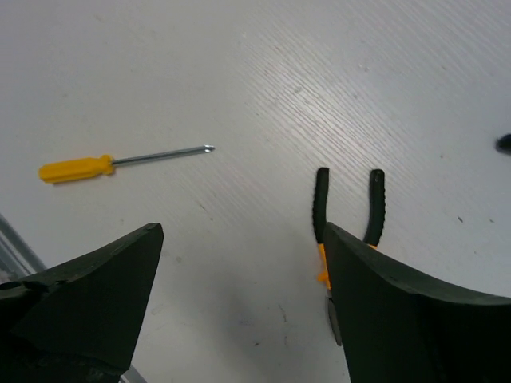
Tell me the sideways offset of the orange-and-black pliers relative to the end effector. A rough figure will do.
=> Right 101 millimeters.
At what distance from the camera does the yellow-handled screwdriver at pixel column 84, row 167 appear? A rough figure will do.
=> About 279 millimeters.
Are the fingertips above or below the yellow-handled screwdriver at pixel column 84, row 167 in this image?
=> Below.
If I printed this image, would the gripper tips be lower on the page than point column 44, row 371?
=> No.
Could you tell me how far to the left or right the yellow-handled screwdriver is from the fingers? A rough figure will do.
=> Left 149 millimeters.
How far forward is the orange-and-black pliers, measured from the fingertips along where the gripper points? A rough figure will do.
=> About 82 millimeters.
